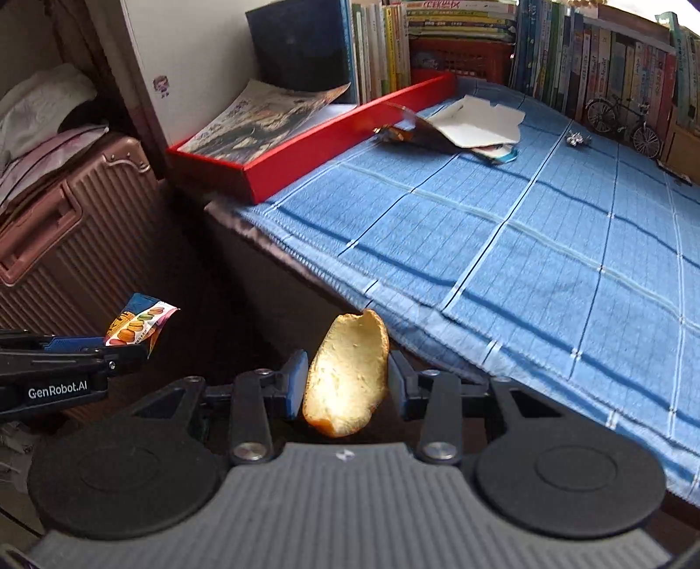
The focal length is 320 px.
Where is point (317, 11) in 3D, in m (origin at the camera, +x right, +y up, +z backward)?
(-0.045, 0.414, -0.379)

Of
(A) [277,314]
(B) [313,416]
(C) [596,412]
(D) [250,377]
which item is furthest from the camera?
(A) [277,314]

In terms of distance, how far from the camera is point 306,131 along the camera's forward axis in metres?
0.37

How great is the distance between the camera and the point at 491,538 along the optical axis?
0.03 meters

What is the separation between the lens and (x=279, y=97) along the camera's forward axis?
0.48 meters

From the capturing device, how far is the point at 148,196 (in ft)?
1.55

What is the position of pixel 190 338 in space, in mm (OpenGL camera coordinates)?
(-362, -140, -684)

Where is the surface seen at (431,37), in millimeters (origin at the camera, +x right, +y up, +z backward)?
(176, 502, -526)

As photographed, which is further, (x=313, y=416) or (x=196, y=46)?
(x=196, y=46)

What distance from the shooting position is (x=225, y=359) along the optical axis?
807 mm

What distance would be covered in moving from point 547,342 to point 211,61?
0.63 meters

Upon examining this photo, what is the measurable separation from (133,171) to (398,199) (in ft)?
1.40

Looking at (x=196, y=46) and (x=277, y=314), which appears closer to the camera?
(x=196, y=46)

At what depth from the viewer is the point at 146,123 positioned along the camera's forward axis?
460 mm

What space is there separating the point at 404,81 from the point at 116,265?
0.67 m

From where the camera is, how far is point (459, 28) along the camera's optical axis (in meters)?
0.48

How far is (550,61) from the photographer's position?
436mm

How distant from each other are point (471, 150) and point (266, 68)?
40.0 cm

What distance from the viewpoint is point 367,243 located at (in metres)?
0.29

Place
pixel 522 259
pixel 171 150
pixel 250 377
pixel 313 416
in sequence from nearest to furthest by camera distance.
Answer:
pixel 250 377 < pixel 313 416 < pixel 522 259 < pixel 171 150

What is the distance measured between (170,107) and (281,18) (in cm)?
24.3

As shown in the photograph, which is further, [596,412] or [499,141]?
[499,141]

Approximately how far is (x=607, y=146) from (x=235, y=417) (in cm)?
64.3
